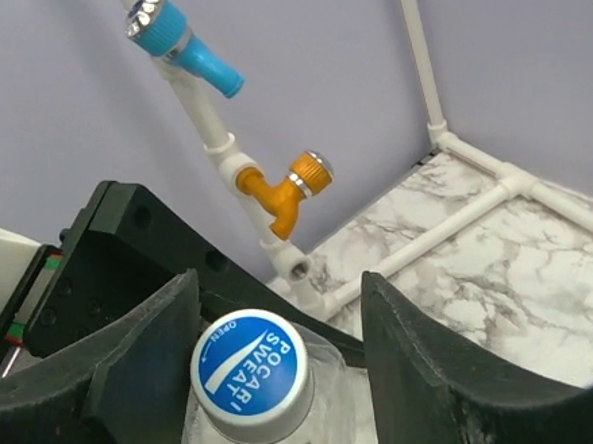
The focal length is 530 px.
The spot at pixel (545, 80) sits 68.0 cm from the camera.
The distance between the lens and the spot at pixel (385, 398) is 10.0 cm.
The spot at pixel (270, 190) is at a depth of 49.8 cm.
